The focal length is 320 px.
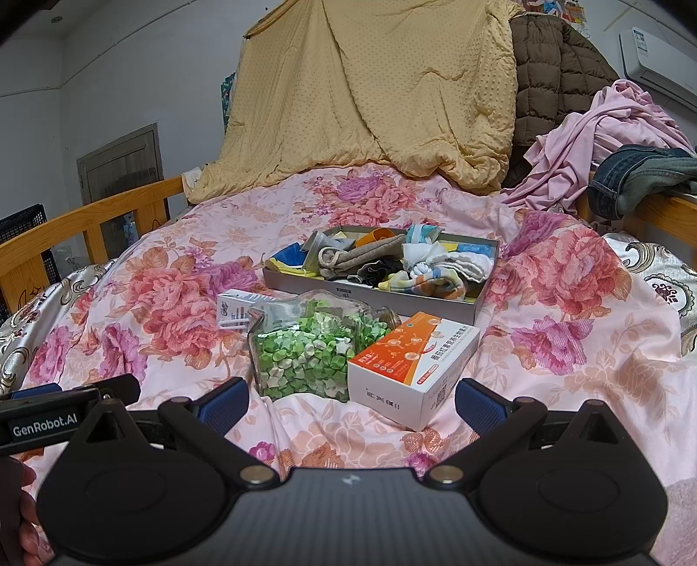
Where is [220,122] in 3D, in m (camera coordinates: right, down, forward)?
(-0.669, -0.904, 1.345)

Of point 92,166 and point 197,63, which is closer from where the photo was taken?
point 197,63

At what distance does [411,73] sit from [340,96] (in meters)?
0.286

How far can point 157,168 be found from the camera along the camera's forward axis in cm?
150.2

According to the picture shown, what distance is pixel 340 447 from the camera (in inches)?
9.60

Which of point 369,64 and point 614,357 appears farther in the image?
point 369,64

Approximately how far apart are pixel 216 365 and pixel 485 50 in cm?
106.6

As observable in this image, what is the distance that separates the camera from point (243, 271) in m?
0.578

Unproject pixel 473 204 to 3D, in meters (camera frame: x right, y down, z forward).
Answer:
(0.284, -0.231, 0.704)

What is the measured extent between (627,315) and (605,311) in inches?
1.65

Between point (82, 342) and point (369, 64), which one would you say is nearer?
point (82, 342)

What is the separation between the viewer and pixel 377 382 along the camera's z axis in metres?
0.258

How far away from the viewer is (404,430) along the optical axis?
0.834 ft

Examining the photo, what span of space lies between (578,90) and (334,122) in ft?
2.737

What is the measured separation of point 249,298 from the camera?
0.401 metres

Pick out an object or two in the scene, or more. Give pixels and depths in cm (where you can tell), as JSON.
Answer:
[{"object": "shallow grey tray", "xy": [370, 296]}, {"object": "small white box", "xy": [235, 307], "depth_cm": 39.1}, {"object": "orange-and-white carton", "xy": [409, 361], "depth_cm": 27.0}, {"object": "pink floral quilt", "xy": [566, 356], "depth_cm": 28.0}]

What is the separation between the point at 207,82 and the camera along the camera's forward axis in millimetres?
1246

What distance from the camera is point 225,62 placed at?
118.3 centimetres
